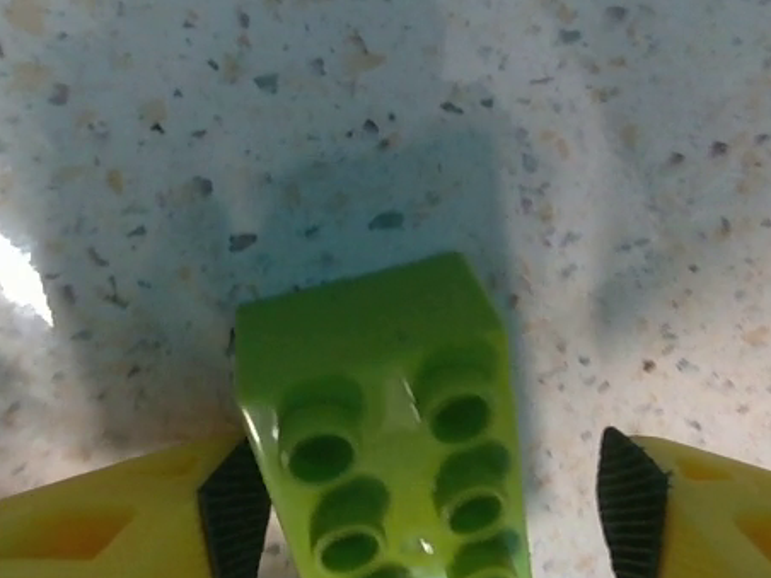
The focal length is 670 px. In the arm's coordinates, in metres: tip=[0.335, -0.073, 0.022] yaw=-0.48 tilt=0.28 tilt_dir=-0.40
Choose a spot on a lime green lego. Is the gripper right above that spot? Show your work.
Lime green lego: at (384, 447)
Going straight down, the gripper lands at: (435, 468)
Offset right in the image ≈ -0.009 m
Offset up in the image ≈ 0.013 m
Image right, in the arm's axes = (cos(yaw), sin(yaw)) = (cos(-0.48), sin(-0.48)) = (0.887, -0.462)
Image up, in the arm's axes = (-sin(yaw), cos(yaw)) = (0.462, 0.887)
Move = offset right × image right + offset up × image up = -0.009 × (0.887, -0.462) + 0.013 × (0.462, 0.887) = (-0.002, 0.016) m
New position = tip + move = (0.335, -0.073) + (-0.002, 0.016) = (0.333, -0.057) m
Distance to move = √((-0.002)² + 0.016²) = 0.016 m
Lined up (within 0.02 m)? 0.016 < 0.02, so yes
